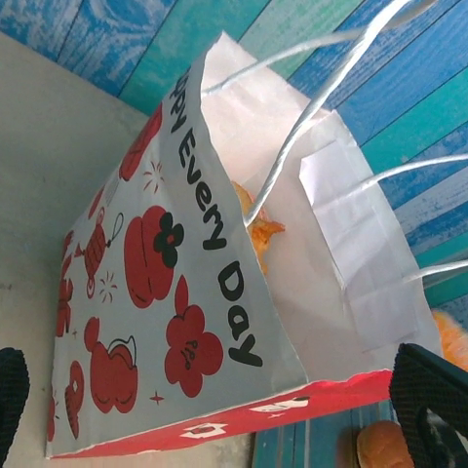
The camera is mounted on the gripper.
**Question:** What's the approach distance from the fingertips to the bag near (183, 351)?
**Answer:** 6.2cm

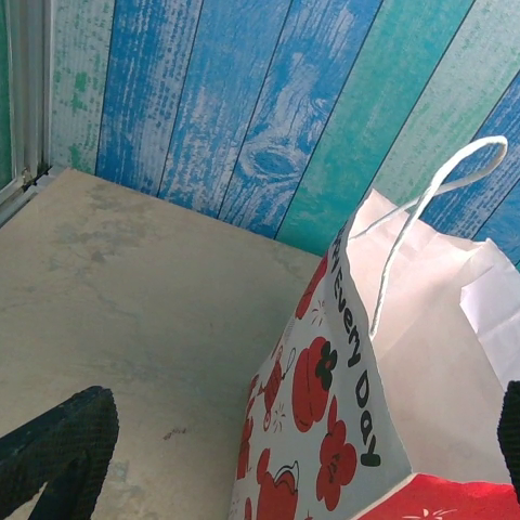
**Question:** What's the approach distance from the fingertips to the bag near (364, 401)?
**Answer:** 7.0cm

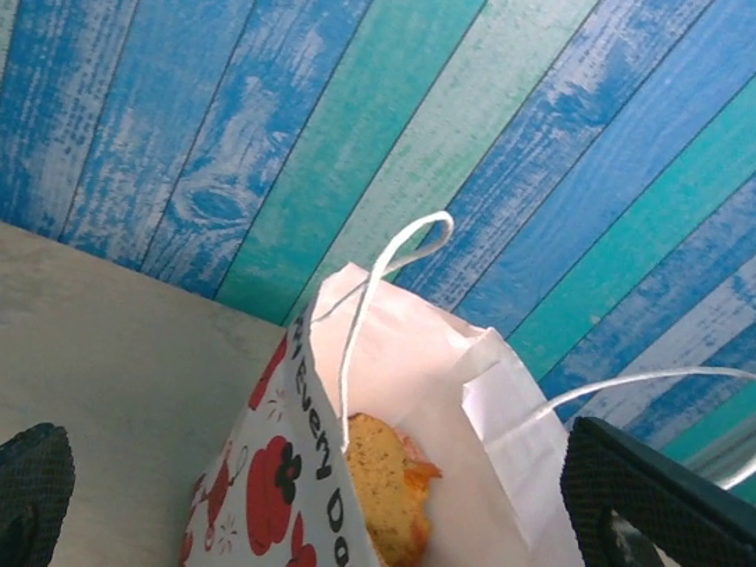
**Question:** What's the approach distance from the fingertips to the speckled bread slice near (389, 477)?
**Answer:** 18.3cm

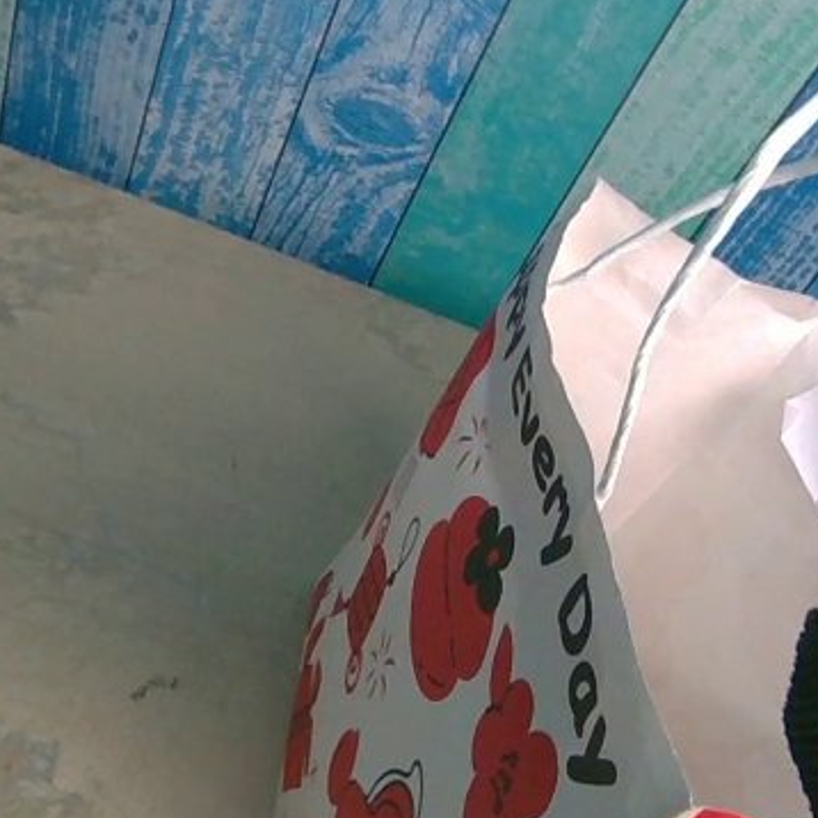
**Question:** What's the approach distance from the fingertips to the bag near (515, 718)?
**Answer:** 7.0cm

